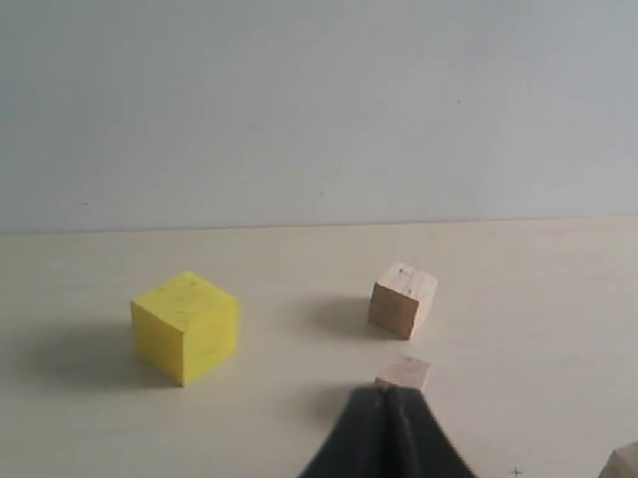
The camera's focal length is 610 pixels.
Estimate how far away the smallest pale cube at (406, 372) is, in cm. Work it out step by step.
True size ≈ 3.7 cm
Endpoints: (382, 369), (427, 375)
Size in pixels = √((427 − 382)² + (375 − 369)²) = 45 px
Distance from the camera = focal length × true size ÷ size in pixels = 610 × 3.7 ÷ 45 = 50.2 cm
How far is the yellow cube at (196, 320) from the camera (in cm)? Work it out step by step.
True size ≈ 9.1 cm
Endpoints: (139, 353), (235, 299)
Size in pixels = √((235 − 139)² + (353 − 299)²) = 110 px
Distance from the camera = focal length × true size ÷ size in pixels = 610 × 9.1 ÷ 110 = 50.5 cm
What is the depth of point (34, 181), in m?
0.610
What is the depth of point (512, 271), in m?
0.733
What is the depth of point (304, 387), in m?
0.525
